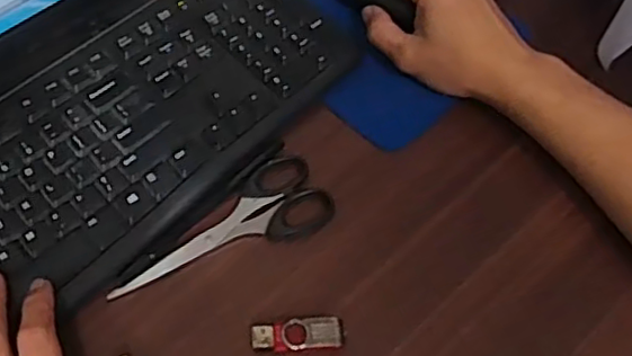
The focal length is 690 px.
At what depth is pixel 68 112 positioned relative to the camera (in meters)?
0.474

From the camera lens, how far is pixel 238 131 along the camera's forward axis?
0.485m

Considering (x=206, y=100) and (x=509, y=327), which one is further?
(x=206, y=100)

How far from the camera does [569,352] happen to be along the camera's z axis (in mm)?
446

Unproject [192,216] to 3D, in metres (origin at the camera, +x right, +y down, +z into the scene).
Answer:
(-0.083, 0.025, 0.457)

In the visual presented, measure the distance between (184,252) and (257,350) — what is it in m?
0.079

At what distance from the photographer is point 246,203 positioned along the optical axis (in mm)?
472

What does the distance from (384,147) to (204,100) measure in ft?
0.445

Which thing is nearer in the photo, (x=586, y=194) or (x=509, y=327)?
(x=509, y=327)

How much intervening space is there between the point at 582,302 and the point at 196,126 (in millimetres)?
274

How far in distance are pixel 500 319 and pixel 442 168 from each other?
11.7cm

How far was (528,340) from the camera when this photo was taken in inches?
17.38

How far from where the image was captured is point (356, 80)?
20.96 inches

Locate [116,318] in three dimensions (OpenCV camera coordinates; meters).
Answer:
(-0.123, 0.085, 0.429)

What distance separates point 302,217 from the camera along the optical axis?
1.548ft

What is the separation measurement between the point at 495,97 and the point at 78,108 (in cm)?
29.4

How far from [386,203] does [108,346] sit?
0.670 ft

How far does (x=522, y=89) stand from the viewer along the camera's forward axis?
1.571 ft

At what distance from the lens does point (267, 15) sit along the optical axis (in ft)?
1.750

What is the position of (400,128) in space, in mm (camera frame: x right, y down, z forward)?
(61, -38, 518)
